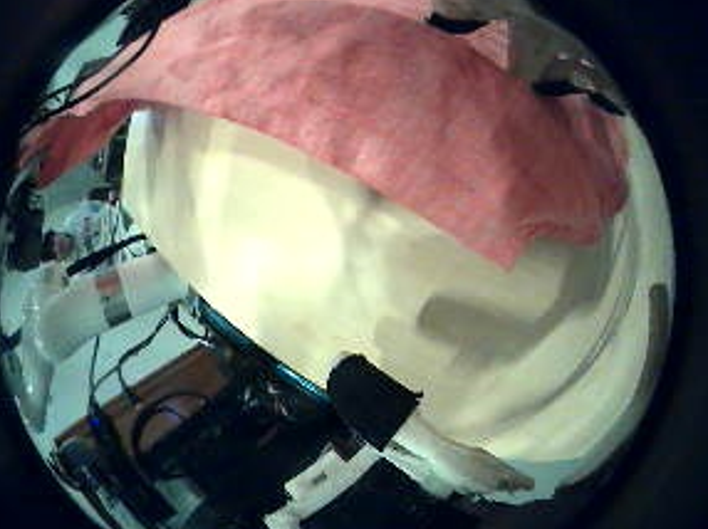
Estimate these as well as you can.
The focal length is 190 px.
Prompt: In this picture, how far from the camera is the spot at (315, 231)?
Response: 0.100 m

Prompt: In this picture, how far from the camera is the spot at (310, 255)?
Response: 0.106 m

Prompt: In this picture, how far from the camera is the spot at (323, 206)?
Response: 0.095 m

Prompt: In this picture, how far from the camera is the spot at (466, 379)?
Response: 0.092 m

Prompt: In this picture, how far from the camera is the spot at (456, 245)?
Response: 0.079 m

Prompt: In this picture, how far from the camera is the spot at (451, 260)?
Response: 0.082 m

